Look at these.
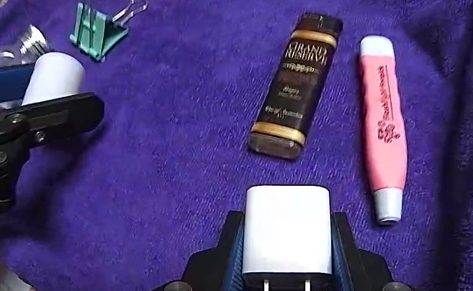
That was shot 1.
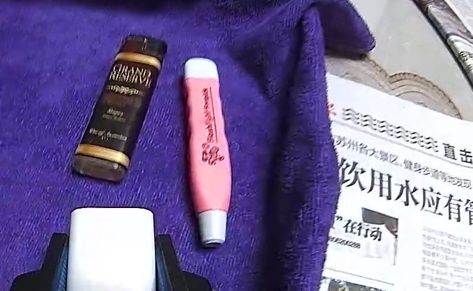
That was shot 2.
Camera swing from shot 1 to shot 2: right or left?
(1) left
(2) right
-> (2) right
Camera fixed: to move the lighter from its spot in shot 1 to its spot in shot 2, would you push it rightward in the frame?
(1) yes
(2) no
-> (2) no
